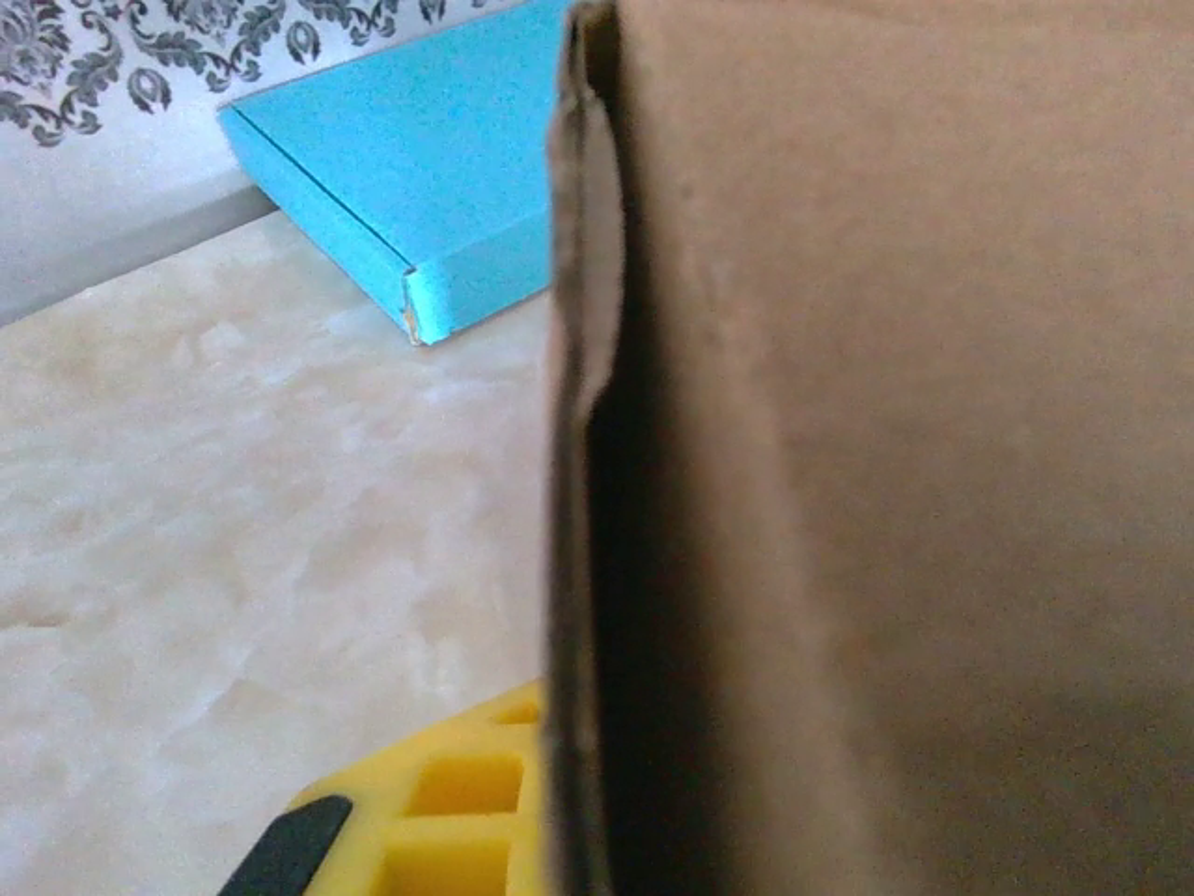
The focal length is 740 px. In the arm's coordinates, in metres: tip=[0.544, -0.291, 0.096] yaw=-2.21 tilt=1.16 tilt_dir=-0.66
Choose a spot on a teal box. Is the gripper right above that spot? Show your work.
Teal box: at (403, 154)
Spot straight below the gripper: (575, 855)
Error right in the image ≈ -0.064 m
Error up in the image ≈ 0.210 m
Image right, in the arm's axes = (cos(yaw), sin(yaw)) = (cos(-2.21), sin(-2.21)) = (-0.597, -0.803)
Image up, in the arm's axes = (-sin(yaw), cos(yaw)) = (0.803, -0.597)
Move = error right × image right + error up × image up = -0.064 × (-0.597, -0.803) + 0.210 × (0.803, -0.597) = (0.207, -0.074) m
New position = tip + move = (0.544, -0.291) + (0.207, -0.074) = (0.751, -0.365) m
Length of the move = √(0.207² + (-0.074)²) = 0.220 m
Lined up (within 0.02 m)? 0.220 ≥ 0.02, so no
